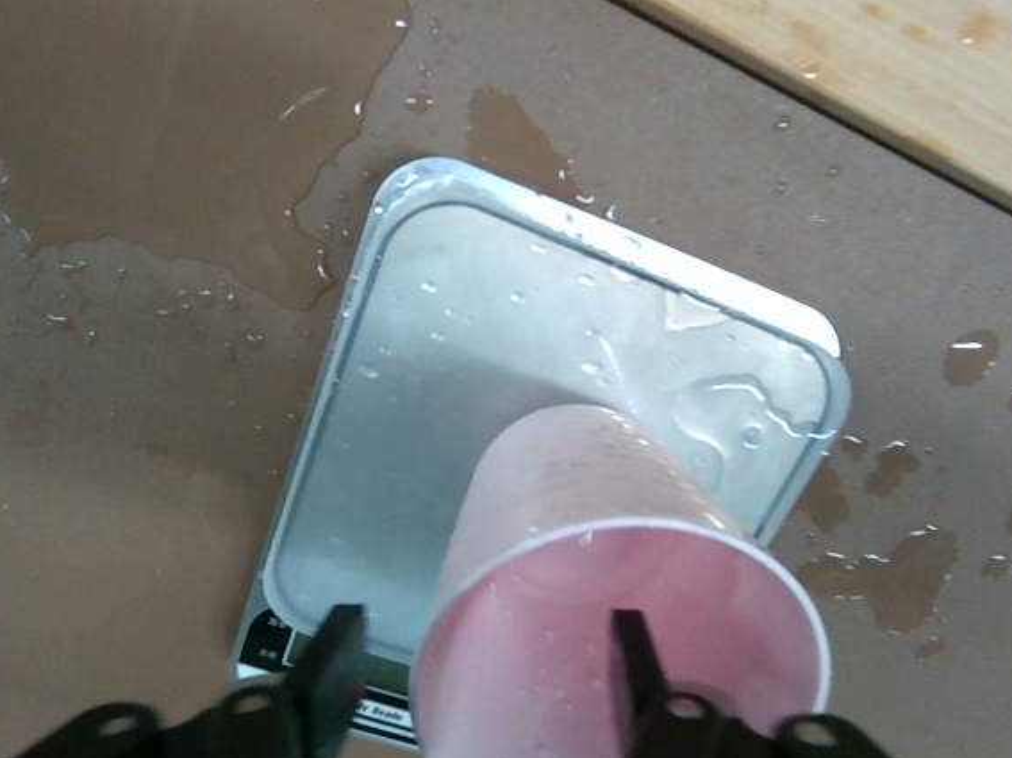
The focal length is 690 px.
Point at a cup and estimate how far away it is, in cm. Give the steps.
Position in the image: (586, 523)
Edge pixels: (412, 684), (743, 531)
Size in the image = √((743 - 412)² + (684 - 531)²) = 365 px
Real size ≈ 6.5 cm
Depth = focal length × real size / size in the image = 690 × 6.5 / 365 = 12.3 cm
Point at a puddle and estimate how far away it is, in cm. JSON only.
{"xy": [900, 584], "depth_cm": 26.6}
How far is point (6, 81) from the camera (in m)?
0.20
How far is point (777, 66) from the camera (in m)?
0.19
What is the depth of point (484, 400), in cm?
19.2
